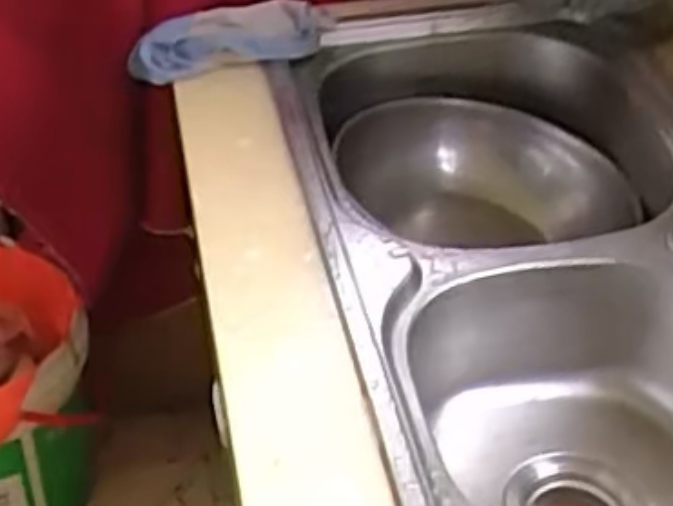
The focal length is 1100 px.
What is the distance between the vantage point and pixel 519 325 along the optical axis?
3.093ft

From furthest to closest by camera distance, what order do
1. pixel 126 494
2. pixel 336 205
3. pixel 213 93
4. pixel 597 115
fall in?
pixel 126 494 > pixel 597 115 > pixel 213 93 > pixel 336 205

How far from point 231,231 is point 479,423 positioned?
0.27 meters

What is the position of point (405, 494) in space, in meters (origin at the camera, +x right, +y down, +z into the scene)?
(0.043, 0.152, 0.691)

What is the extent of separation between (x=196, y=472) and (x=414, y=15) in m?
0.79

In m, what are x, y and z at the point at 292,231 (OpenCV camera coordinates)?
(-0.036, -0.018, 0.918)

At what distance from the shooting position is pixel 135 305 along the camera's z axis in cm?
167.4

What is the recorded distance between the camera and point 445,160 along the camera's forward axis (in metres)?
1.19

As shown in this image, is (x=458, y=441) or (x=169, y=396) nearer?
(x=458, y=441)

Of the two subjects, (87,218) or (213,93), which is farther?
(87,218)

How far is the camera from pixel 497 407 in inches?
37.34

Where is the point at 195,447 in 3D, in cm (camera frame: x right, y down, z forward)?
(-22.4, 30.7, 172.6)

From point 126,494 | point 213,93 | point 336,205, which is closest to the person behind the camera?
point 336,205

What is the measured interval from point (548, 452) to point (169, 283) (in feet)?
2.67

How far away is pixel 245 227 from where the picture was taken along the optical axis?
0.94m

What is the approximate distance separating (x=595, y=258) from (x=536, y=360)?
10.2cm

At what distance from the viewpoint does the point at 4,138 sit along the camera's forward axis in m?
1.61

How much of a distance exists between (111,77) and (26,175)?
25.5 cm

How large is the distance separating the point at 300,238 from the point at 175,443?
0.92m

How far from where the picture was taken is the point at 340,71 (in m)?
1.19

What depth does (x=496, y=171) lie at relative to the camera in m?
1.18

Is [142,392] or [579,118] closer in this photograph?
[579,118]

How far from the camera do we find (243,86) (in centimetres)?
110.5
